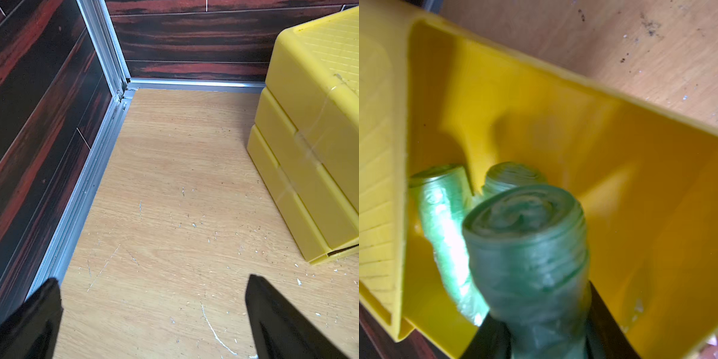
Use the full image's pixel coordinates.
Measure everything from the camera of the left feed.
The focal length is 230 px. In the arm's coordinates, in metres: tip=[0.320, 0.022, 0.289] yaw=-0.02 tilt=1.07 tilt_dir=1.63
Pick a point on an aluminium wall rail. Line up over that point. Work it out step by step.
Aluminium wall rail: pixel (84, 192)
Spot straight below the gripper: (179, 313)
Gap right in the image ≈ -0.183 m
Gap up in the image ≈ 0.201 m
Image right, in the arm's axes = (cos(yaw), sin(yaw)) = (cos(-0.02), sin(-0.02)) = (1.000, -0.020)
Image up, in the arm's axes = (-sin(yaw), cos(yaw)) = (0.020, 1.000)
Move = gap right * image right + gap up * image up = -0.183 * (1.000, -0.020) + 0.201 * (0.020, 1.000) = (-0.179, 0.205) m
Target = tip + move = (0.320, 0.022) + (-0.179, 0.205) = (0.141, 0.227) m
Distance to move = sqrt((-0.179)^2 + 0.205^2) = 0.272 m
Already lined up (within 0.02 m)? 0.272 >= 0.02, so no
